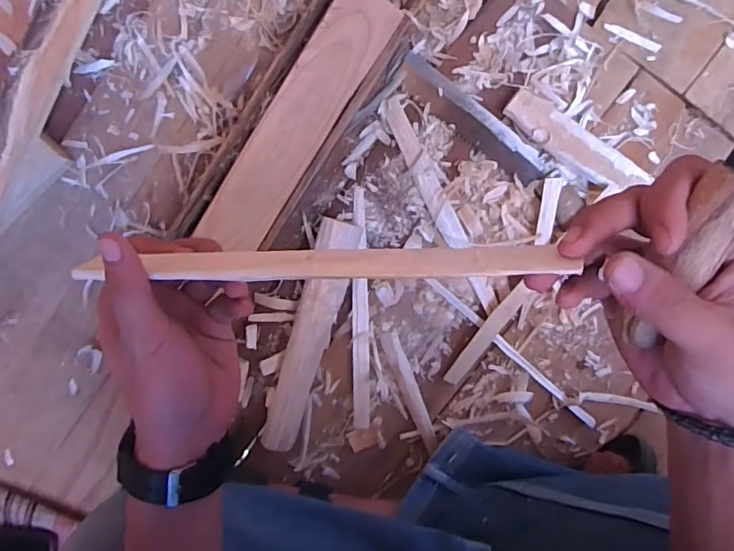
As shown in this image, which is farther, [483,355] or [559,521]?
[483,355]

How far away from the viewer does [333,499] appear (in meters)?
0.546

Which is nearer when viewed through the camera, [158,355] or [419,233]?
[158,355]

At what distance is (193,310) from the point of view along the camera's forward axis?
1.049 feet

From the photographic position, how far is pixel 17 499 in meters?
0.589

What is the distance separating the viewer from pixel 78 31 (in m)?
0.499

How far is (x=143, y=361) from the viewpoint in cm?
26.8

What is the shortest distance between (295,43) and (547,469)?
1.576ft

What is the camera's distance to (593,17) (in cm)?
53.0

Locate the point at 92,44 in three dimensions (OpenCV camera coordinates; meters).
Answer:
(-0.277, -0.233, 0.529)

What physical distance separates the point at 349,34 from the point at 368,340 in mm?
301

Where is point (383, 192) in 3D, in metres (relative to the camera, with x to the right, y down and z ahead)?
(0.018, -0.087, 0.551)

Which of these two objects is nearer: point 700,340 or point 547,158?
point 700,340

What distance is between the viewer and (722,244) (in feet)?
0.697

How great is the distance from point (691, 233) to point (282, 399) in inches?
16.99

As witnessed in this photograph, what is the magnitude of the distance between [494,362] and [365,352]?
141mm

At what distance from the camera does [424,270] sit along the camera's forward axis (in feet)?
0.761

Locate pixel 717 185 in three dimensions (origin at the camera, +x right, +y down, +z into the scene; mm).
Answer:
(136, -35, 204)

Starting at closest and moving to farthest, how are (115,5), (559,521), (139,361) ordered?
(139,361), (559,521), (115,5)

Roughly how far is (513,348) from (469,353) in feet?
0.156

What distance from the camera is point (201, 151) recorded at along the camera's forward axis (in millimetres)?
546

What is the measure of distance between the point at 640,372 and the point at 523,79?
0.362 m

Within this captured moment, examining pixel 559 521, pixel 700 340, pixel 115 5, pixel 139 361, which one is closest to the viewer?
pixel 700 340
